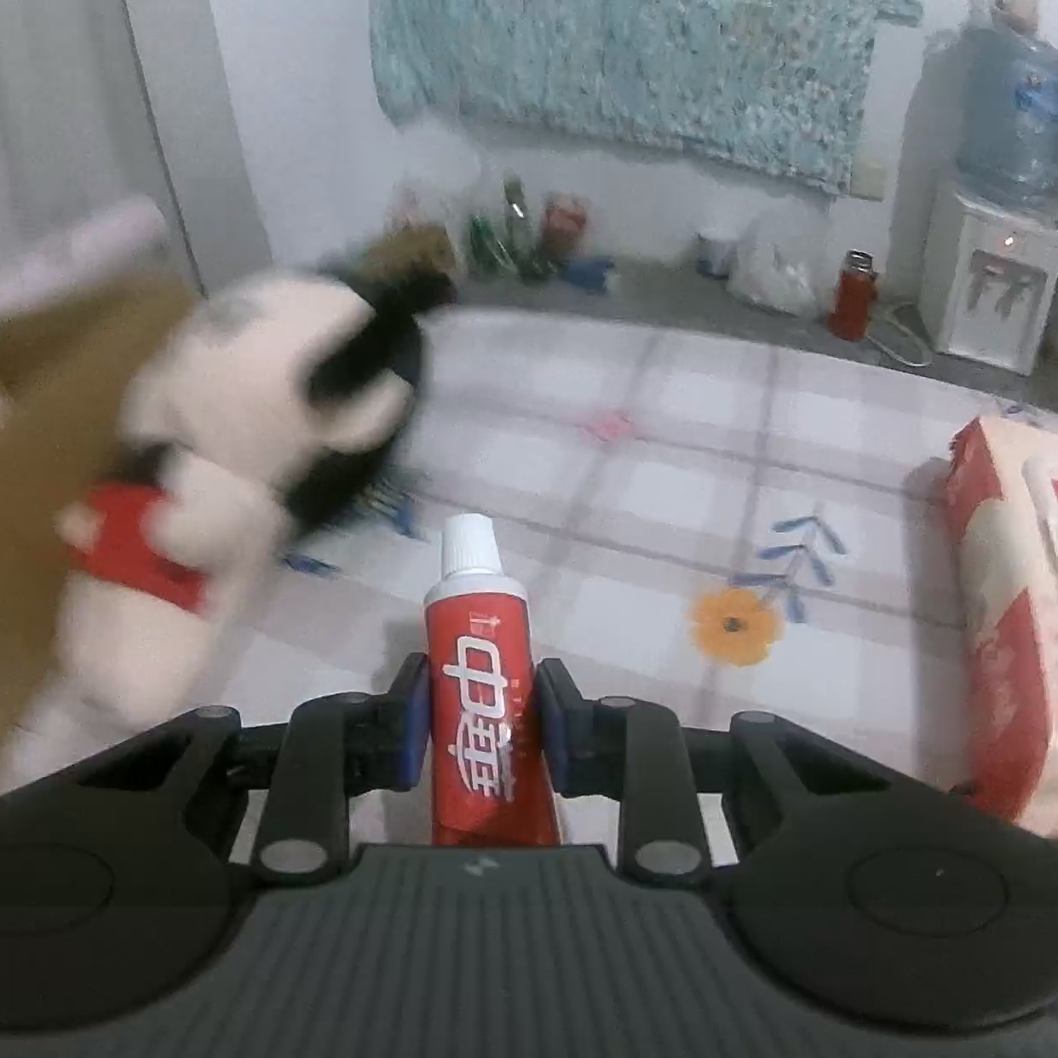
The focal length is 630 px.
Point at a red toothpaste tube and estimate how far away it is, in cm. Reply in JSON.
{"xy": [493, 794], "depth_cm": 11.0}
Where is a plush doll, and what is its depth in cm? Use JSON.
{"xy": [294, 355], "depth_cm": 22.4}
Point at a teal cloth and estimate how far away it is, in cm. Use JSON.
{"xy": [762, 86], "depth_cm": 111.2}
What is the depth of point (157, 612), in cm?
21.8
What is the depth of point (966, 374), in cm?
106.5
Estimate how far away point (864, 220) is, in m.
1.218
